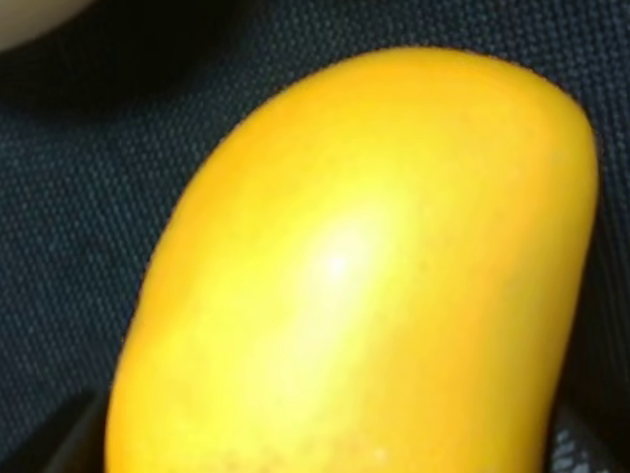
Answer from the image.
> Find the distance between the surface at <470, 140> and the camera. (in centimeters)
~9.6 centimeters
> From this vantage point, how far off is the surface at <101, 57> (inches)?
~6.1 inches
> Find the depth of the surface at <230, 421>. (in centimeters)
~9.0 centimeters
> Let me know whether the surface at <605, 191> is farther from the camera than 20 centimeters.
no
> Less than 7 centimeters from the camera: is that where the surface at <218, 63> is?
no
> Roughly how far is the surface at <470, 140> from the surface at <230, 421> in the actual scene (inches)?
~1.7 inches
